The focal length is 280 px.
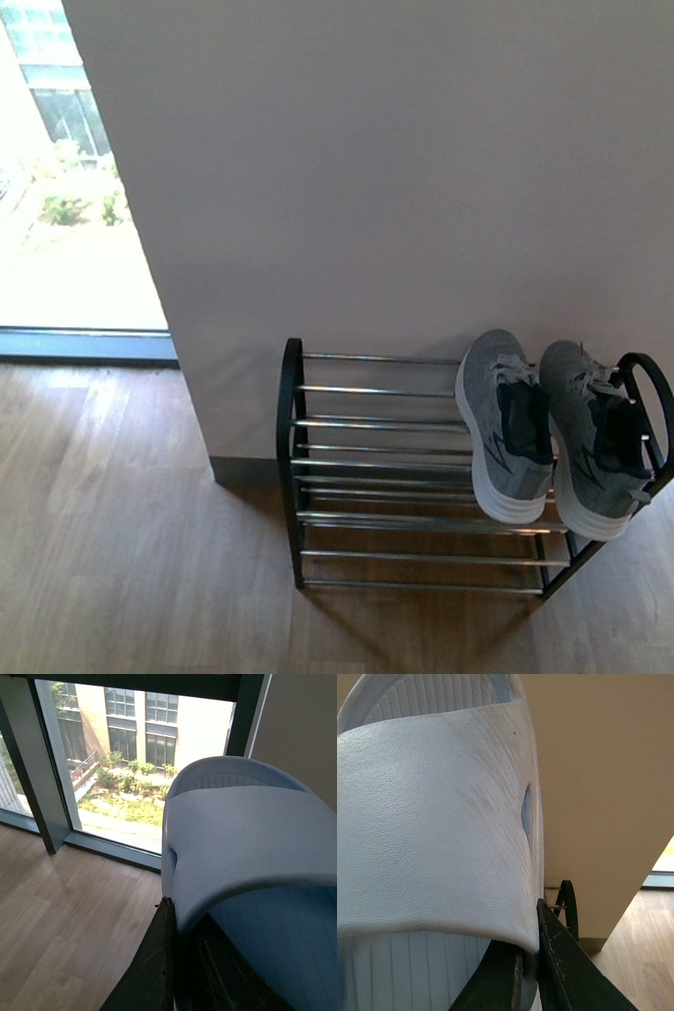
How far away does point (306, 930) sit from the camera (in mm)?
151

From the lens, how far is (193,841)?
10.4cm

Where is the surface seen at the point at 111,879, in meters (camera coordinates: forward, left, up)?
(1.072, 0.222, -0.143)

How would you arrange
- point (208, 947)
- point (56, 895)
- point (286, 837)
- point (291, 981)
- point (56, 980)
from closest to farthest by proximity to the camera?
1. point (208, 947)
2. point (286, 837)
3. point (291, 981)
4. point (56, 980)
5. point (56, 895)

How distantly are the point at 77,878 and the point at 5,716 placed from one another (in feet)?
1.961

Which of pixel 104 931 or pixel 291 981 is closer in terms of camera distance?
pixel 291 981

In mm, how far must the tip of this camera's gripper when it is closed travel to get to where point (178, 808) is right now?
49

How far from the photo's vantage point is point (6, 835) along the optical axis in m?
1.238

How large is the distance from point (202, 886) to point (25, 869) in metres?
1.180

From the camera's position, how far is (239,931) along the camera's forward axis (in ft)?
0.496

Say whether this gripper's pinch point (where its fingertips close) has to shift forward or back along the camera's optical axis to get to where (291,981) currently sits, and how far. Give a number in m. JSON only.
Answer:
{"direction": "forward", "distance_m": 0.033}

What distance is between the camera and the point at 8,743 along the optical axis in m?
0.913

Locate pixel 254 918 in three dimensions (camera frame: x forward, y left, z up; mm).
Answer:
(157, -47, -42)

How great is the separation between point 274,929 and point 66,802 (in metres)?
1.215

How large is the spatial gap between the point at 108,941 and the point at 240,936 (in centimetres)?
81.4

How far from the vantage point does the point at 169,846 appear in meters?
0.124

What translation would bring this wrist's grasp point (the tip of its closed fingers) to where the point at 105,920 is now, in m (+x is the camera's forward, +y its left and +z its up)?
(0.840, 0.218, -0.245)

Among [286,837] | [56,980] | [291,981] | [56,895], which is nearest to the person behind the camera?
[286,837]

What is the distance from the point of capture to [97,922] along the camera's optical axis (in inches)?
36.92

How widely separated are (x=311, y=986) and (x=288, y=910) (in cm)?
3.9

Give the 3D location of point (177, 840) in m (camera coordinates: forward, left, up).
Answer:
(0.115, -0.003, 0.001)

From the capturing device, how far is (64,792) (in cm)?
119.0

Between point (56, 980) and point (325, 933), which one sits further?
point (56, 980)

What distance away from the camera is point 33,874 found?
1.077m

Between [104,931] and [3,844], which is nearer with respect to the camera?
[104,931]

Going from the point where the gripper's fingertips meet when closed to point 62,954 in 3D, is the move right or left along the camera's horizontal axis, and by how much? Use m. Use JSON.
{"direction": "left", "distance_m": 0.335}

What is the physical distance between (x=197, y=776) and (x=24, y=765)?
97.8 cm
